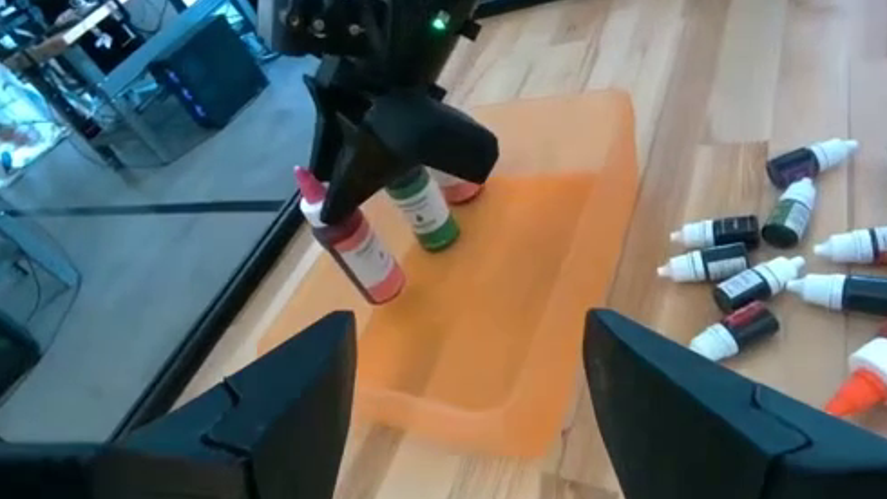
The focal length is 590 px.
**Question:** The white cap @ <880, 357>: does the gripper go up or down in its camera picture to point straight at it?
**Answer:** down

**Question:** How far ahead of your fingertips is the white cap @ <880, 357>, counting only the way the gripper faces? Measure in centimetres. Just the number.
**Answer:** 11.7

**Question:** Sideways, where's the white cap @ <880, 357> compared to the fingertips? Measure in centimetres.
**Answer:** right: 18.3

